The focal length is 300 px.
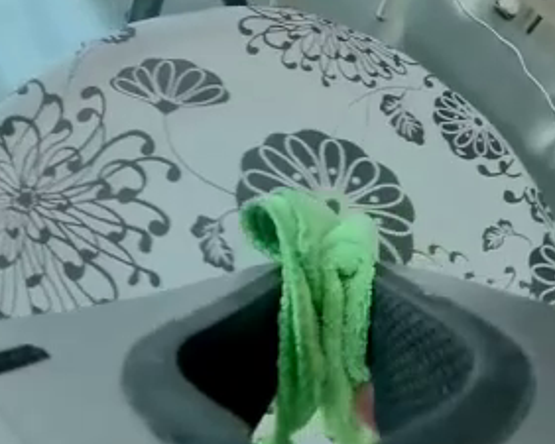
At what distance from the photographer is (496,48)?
0.775 m

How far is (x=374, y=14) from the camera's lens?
750 millimetres

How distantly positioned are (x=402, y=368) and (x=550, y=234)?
0.562 ft

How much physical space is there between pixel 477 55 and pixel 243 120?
1.020 m

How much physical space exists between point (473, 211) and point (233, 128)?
161mm

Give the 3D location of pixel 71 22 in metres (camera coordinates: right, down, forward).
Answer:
(-0.635, -0.519, 0.675)

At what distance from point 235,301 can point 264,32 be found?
0.168 m

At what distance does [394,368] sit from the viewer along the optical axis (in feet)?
0.314

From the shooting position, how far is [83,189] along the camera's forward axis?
154 millimetres

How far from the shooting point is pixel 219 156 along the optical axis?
166 mm

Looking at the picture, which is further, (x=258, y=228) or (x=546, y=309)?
(x=258, y=228)

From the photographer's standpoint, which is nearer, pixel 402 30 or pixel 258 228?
pixel 258 228

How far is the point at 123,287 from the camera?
5.88 inches

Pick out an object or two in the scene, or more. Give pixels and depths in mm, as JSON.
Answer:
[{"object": "cloth", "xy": [315, 301], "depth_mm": 109}, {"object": "flowered seat", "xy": [95, 193], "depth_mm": 155}]

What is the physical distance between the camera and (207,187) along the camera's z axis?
163 mm

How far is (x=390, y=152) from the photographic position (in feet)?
0.579

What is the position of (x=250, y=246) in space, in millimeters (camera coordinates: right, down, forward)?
(-14, 13, 160)

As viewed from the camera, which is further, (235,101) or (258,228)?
(235,101)
